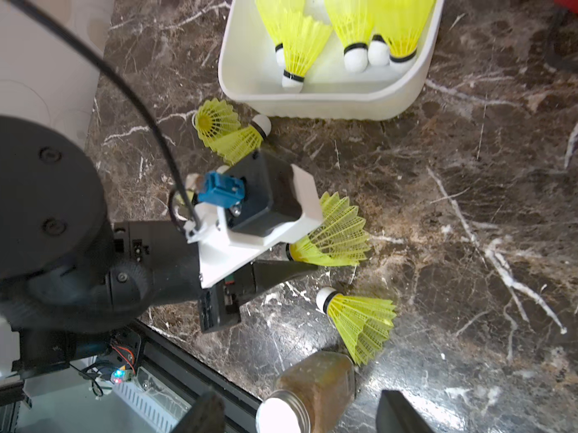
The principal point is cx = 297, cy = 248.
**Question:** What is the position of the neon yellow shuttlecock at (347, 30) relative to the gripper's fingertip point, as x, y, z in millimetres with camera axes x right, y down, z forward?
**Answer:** [50, -267, 203]

